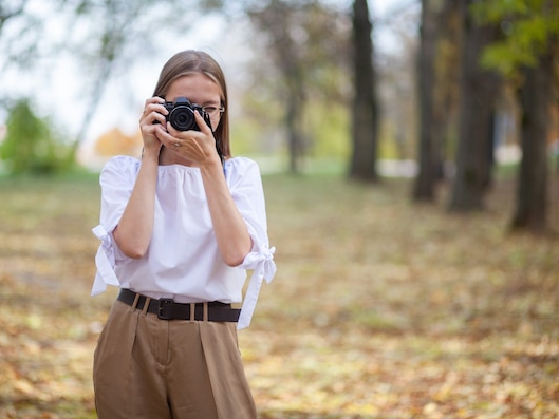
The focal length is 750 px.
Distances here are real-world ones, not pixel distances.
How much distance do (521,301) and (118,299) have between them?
21.9 feet

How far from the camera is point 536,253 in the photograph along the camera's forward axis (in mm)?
11001

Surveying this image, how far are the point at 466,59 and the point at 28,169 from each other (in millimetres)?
18455

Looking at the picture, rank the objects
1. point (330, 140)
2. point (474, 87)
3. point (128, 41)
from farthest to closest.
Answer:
point (330, 140) > point (128, 41) > point (474, 87)

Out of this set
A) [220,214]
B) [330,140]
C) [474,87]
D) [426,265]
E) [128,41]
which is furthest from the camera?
[330,140]

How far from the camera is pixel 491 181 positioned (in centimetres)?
2425

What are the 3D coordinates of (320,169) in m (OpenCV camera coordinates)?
(2.23, -2.18, 41.00)

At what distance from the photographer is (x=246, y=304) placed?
7.97ft

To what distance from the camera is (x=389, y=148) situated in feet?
200

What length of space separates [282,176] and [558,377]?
25.8m

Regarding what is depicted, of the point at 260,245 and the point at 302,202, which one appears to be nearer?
the point at 260,245

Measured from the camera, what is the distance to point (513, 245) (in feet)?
38.8

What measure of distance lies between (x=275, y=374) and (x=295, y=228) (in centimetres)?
925

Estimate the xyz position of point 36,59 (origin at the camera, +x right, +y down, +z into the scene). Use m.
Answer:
(-3.52, -2.18, 10.86)

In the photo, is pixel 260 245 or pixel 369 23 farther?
pixel 369 23

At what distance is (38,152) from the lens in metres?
28.4

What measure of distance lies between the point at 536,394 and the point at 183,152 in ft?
12.3

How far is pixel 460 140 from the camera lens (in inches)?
627

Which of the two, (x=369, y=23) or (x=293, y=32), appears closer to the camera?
(x=369, y=23)

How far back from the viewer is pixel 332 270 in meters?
11.0

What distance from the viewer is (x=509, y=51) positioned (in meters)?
10.5

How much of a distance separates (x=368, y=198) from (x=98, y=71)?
601 inches

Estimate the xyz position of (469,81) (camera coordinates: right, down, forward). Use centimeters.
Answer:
(391, -263, 1562)
